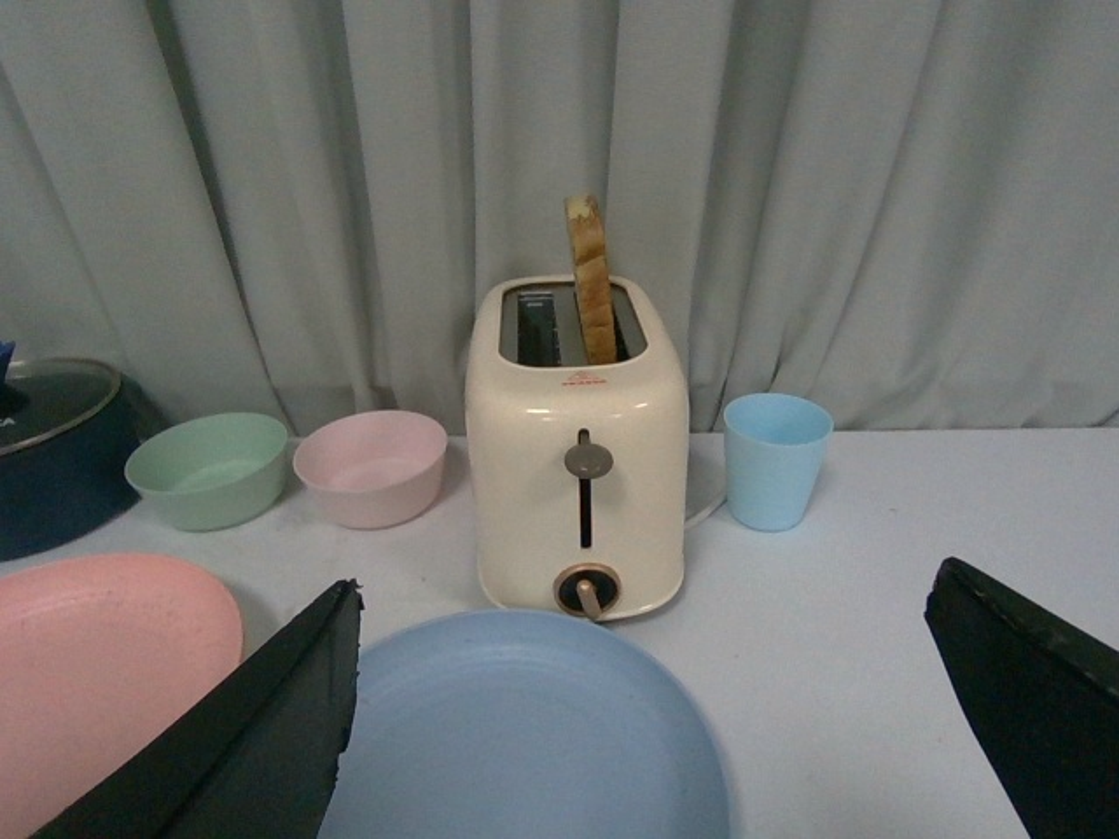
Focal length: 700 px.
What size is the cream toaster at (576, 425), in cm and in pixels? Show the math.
True size ≈ 19.8 cm
Edges: (576, 313), (576, 614)
Size in the image = 614 - 313 = 301 px
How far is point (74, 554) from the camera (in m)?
0.512
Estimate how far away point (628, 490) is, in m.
0.380
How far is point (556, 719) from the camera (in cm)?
37.3
